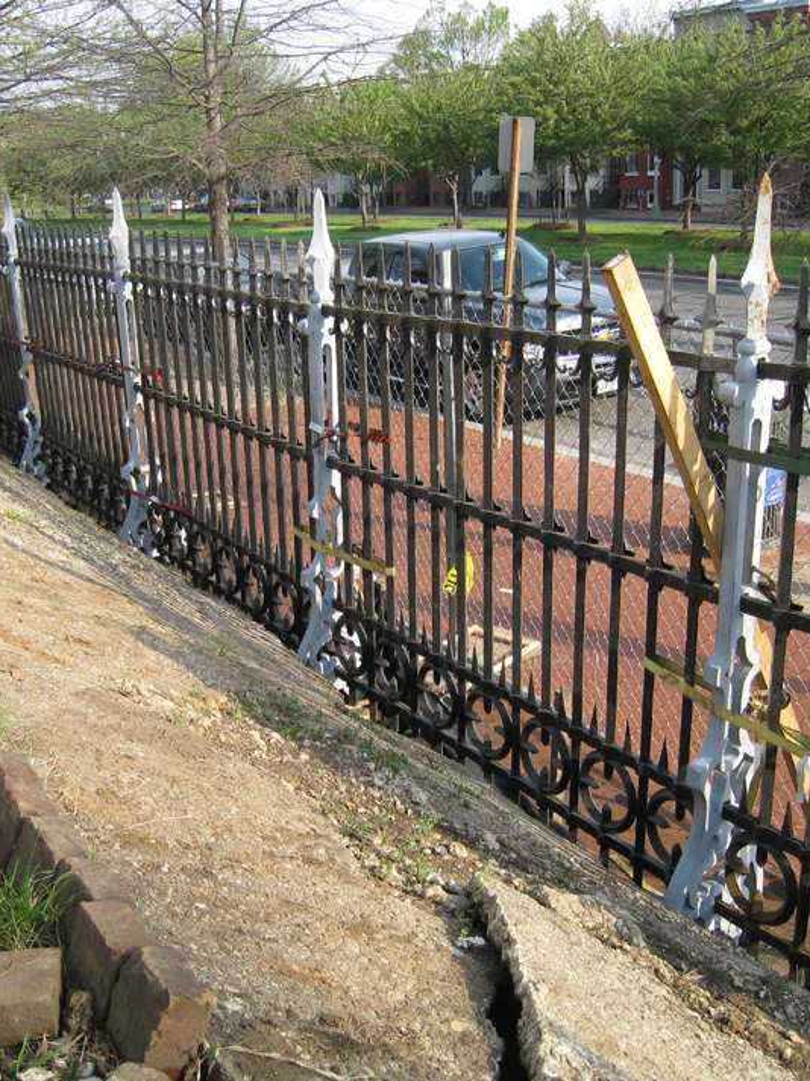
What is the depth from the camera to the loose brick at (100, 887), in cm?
246.9
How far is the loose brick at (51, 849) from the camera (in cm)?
260.7
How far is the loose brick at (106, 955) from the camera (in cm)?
231.6
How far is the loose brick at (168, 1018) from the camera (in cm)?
213.9
